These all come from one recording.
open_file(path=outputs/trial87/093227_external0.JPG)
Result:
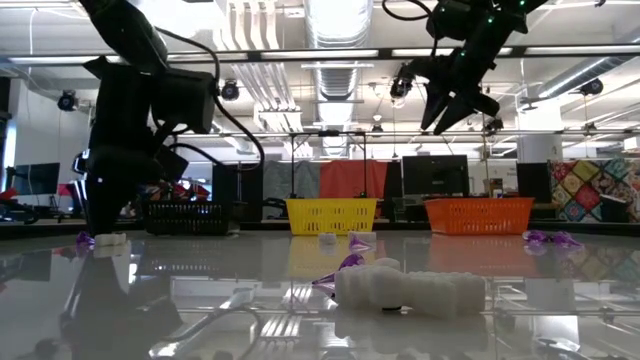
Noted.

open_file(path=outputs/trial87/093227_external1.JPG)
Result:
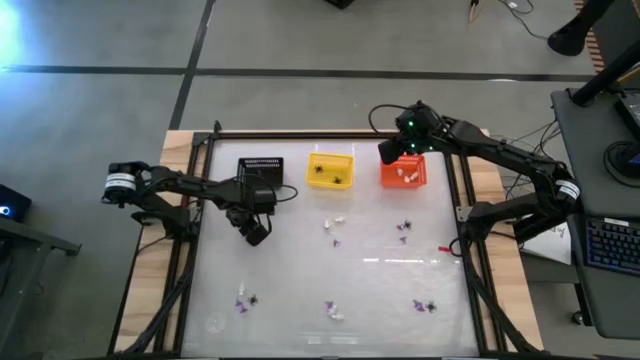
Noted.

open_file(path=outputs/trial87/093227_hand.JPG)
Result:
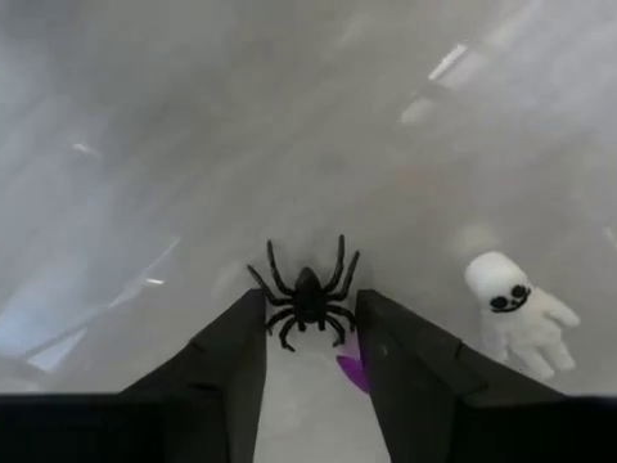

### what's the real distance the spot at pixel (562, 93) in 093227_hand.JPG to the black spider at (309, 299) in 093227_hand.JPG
~68 mm

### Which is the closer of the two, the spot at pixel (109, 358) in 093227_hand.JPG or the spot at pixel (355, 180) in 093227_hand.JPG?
The spot at pixel (355, 180) in 093227_hand.JPG

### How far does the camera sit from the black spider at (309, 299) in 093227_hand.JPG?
~102 mm

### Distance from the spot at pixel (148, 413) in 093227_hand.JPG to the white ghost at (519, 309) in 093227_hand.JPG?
~88 mm

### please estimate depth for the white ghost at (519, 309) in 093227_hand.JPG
~97 mm

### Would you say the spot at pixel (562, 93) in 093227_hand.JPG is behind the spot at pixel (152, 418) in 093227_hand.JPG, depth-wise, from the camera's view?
Yep

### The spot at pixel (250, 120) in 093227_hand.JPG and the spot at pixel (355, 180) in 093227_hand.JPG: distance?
~26 mm

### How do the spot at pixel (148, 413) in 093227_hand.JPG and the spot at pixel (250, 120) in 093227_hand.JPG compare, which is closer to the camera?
The spot at pixel (148, 413) in 093227_hand.JPG

